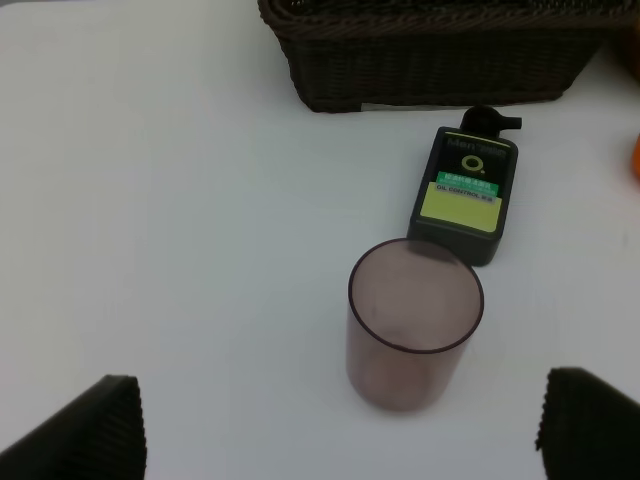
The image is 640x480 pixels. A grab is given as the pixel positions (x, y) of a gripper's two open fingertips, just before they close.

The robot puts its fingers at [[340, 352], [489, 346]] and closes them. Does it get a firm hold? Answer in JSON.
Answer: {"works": true}

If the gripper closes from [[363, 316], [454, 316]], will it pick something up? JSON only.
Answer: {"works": false, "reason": "too_narrow"}

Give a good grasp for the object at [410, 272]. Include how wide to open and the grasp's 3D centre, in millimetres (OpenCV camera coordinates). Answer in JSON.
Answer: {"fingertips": [[329, 294], [492, 341]], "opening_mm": 90, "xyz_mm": [45, 39, 328]}

